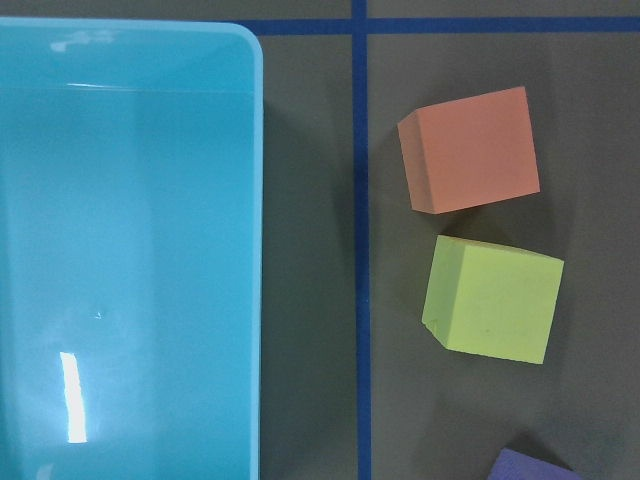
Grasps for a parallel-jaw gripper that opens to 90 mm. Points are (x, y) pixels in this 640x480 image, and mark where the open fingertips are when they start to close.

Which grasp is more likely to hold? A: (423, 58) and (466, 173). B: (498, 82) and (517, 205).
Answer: B

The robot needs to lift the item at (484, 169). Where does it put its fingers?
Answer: [[441, 223], [481, 84]]

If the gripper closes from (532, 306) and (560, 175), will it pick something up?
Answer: No

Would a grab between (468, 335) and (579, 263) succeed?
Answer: No

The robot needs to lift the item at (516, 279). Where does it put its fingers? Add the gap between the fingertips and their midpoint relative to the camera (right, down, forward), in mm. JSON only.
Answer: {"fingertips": [[479, 359], [500, 227]], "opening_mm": 89, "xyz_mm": [111, 35, 304]}

